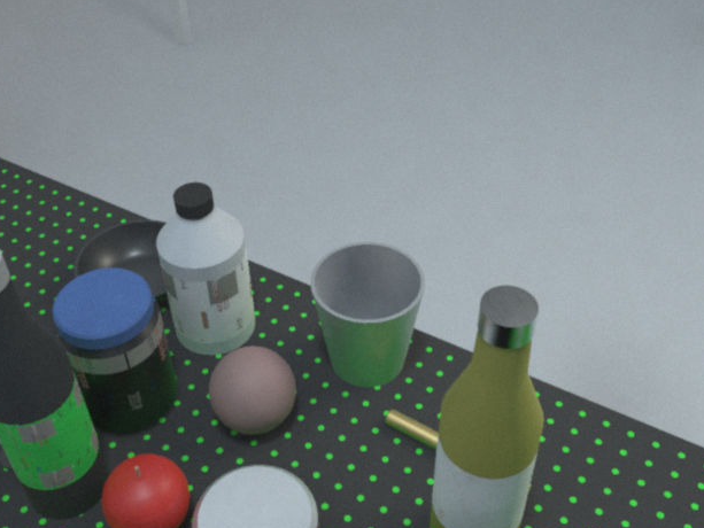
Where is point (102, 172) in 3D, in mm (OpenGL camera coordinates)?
(-706, 259, -2413)

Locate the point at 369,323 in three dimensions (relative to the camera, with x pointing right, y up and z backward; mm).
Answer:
(12, -43, -632)

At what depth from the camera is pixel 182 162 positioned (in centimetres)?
244.3

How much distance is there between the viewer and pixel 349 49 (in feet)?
9.44

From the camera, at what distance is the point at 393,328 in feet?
2.12

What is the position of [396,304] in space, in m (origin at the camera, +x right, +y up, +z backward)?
(0.037, -0.034, -0.715)

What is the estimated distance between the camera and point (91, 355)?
0.61m

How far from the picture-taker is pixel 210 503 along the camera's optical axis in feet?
1.94

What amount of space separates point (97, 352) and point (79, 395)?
3.9cm

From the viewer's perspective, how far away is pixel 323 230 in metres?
2.23

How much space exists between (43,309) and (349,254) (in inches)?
11.51

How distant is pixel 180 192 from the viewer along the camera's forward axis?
0.66 metres

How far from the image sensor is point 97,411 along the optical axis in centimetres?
65.3

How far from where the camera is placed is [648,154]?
2.44 metres
